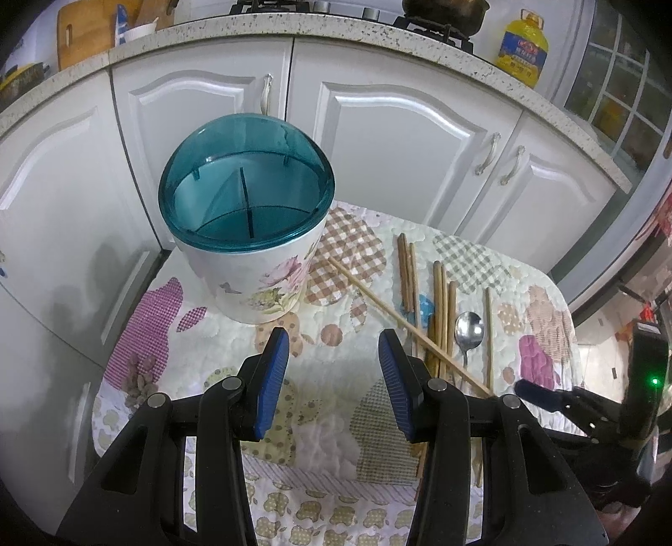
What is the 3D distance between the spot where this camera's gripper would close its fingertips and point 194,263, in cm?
9.7

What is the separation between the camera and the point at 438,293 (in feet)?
0.87

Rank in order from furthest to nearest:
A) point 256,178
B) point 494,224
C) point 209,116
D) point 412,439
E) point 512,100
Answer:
point 494,224
point 209,116
point 512,100
point 256,178
point 412,439

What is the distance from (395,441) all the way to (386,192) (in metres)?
0.48

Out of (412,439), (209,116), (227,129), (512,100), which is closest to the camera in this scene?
(412,439)

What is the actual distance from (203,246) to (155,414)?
3.58 inches

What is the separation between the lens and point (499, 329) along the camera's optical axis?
258 millimetres

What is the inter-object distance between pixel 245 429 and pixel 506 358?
0.29 metres

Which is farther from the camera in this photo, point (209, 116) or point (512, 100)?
point (209, 116)

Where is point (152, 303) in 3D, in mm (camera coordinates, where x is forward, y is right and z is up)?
(212, -180, -29)

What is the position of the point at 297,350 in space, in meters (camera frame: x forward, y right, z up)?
(0.213, -0.029, -0.065)

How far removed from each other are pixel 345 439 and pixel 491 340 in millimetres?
188

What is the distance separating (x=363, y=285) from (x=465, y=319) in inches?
4.56

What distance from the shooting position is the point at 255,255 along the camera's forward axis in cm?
13.5

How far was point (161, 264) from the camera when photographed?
782mm

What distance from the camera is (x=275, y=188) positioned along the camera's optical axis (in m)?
0.20

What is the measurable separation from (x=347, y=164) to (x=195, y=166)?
381 mm

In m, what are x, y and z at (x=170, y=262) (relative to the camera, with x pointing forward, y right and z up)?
(0.247, -0.180, 0.014)

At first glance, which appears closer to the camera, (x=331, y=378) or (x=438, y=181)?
(x=331, y=378)

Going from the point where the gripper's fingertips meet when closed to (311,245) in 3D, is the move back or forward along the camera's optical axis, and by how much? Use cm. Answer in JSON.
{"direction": "forward", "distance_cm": 3.3}

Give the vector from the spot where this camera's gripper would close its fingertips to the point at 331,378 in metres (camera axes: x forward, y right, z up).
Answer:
(0.072, -0.001, -0.051)

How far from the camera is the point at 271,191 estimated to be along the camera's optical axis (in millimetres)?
204

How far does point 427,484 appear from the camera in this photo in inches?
1.68

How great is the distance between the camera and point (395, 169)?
49.0 centimetres

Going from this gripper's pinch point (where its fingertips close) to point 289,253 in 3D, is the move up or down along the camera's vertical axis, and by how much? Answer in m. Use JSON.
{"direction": "up", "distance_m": 0.047}

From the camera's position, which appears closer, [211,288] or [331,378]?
[211,288]

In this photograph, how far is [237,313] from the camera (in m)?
0.20
